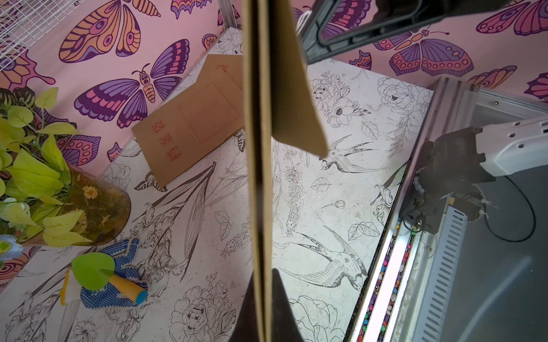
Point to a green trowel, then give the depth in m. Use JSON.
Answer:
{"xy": [99, 269], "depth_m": 0.436}

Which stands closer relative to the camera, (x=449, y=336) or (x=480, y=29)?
(x=449, y=336)

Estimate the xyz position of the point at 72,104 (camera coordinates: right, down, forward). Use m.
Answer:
(-0.480, -0.149, 0.445)

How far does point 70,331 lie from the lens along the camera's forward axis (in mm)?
407

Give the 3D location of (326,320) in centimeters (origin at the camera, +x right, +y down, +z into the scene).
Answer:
(10.2, 27.2, 39.0)

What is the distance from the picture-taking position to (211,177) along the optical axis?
51.4 centimetres

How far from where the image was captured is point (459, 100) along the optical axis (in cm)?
52.9

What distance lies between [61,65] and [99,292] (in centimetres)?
47.6

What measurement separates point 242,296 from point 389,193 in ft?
1.282

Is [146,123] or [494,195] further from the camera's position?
[146,123]

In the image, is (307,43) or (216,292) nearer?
(307,43)

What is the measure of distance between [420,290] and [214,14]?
939 millimetres

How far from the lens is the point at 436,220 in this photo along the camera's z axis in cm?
42.6

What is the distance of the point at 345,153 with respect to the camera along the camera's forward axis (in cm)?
51.0

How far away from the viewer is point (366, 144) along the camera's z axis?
515 mm

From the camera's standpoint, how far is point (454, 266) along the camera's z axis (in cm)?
40.2

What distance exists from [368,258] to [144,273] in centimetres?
49.6

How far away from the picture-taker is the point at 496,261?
400 millimetres
